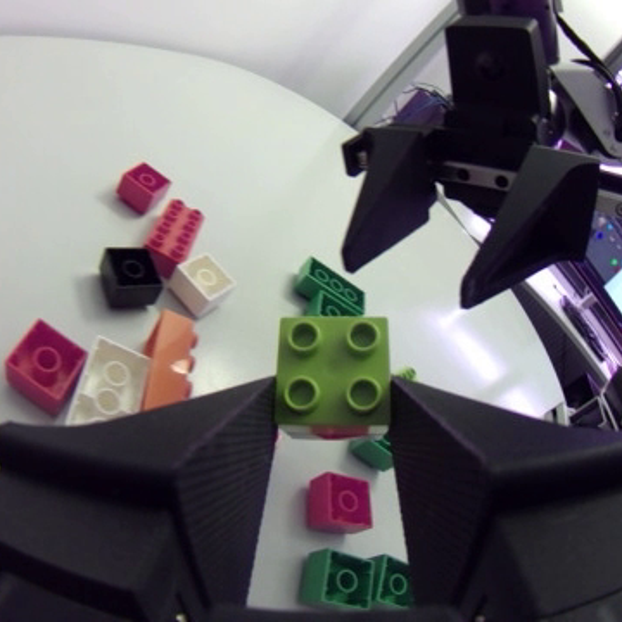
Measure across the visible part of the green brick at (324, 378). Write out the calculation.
Actual size ≈ 3.1 cm
Opposite edges: (277, 378), (389, 378)
Size in the image = 389 − 277 = 112 px
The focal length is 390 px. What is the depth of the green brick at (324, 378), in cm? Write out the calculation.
Distance from the camera = focal length × actual size / size in the image = 390 × 3.1 / 112 = 10.8 cm
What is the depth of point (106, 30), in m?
0.438
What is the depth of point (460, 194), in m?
0.189
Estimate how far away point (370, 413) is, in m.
0.099
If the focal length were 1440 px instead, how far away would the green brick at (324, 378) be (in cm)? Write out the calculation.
Distance from the camera = focal length × actual size / size in the image = 1440 × 3.1 / 112 = 39.9 cm
